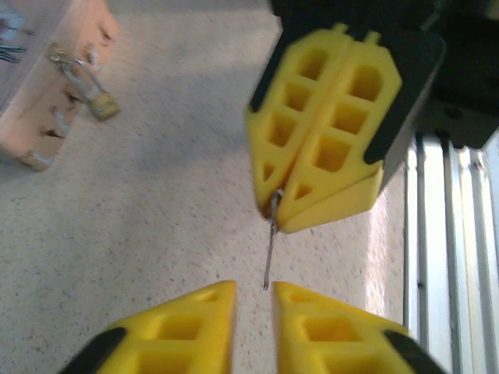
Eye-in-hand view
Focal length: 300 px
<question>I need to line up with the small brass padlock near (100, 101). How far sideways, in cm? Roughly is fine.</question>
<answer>Left 19 cm</answer>
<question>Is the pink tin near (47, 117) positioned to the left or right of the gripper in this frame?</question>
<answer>Left</answer>
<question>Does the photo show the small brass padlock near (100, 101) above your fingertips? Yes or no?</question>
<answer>Yes</answer>
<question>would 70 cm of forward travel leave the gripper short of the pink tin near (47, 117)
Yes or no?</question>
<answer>No</answer>
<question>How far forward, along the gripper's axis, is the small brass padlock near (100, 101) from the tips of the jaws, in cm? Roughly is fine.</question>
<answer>31 cm</answer>
